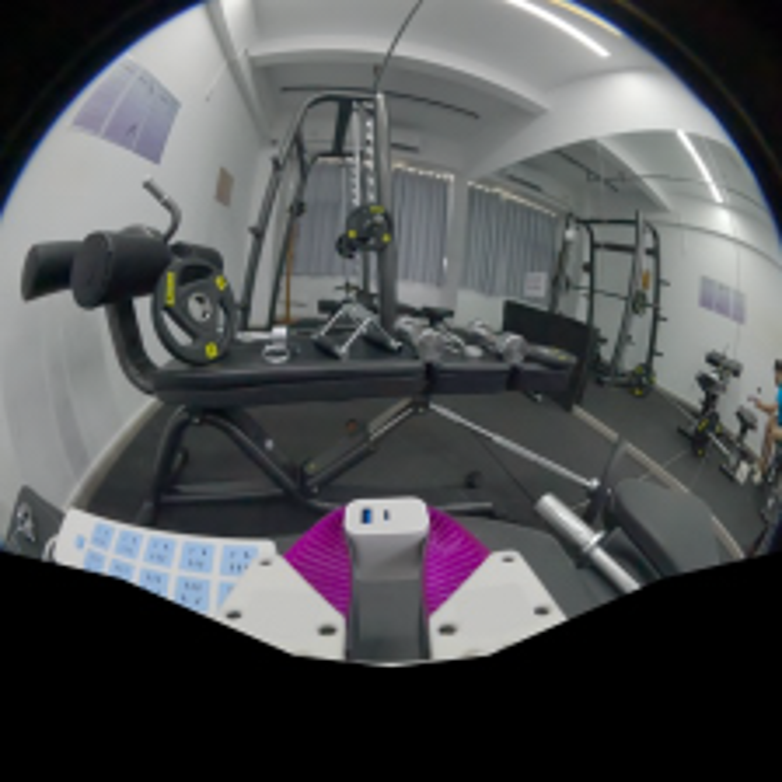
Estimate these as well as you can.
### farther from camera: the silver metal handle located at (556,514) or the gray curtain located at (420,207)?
The gray curtain

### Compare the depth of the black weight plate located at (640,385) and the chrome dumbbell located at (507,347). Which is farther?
The black weight plate

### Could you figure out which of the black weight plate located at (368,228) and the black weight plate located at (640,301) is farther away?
The black weight plate located at (640,301)

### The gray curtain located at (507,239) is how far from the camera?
433.7 cm

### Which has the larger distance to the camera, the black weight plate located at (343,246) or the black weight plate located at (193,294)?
The black weight plate located at (343,246)

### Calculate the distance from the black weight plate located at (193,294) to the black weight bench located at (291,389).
32.5 cm

